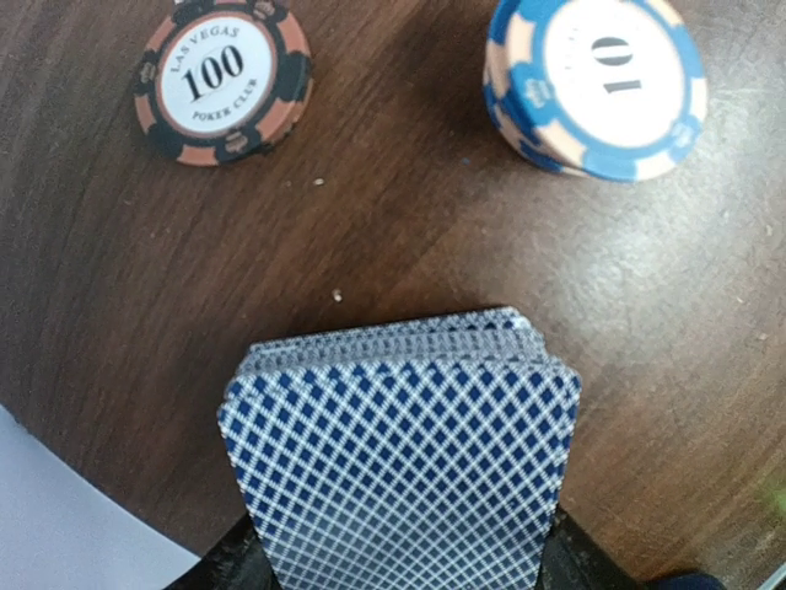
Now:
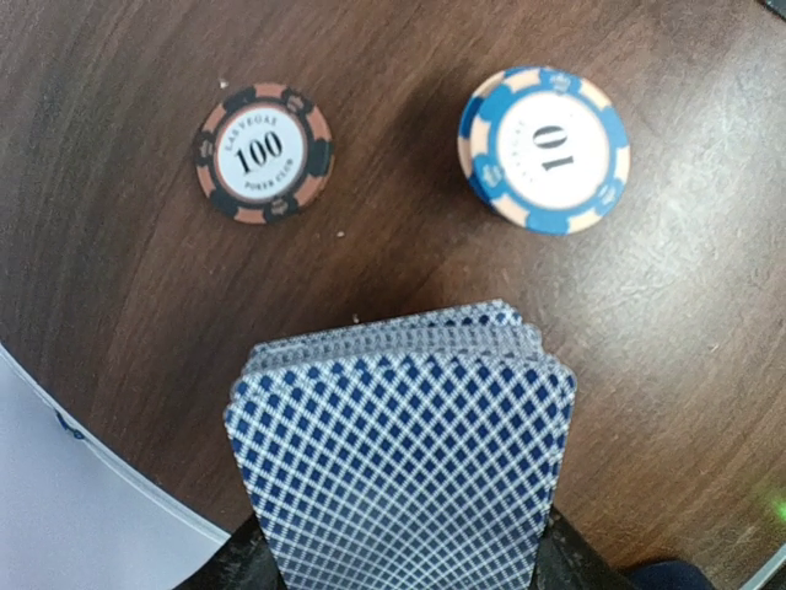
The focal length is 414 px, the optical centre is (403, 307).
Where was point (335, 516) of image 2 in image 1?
moved
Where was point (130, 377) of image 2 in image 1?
[66, 369]
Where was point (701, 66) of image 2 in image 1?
[754, 15]
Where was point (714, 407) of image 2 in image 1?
[754, 407]
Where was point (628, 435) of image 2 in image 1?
[664, 441]
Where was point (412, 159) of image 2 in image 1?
[416, 85]
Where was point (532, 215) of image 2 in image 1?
[590, 153]
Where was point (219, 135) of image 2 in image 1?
[164, 55]
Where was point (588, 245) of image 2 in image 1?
[636, 207]
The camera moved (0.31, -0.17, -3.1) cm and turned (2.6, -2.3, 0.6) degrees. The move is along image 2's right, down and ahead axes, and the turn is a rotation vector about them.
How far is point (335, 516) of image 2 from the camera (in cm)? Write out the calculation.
In image 1: it moved, so can't triangulate
Depth ≈ 7.2 cm
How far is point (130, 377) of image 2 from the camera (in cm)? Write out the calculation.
In image 1: (66, 369)
Lens distortion: too large to triangulate
Depth ≈ 13.2 cm
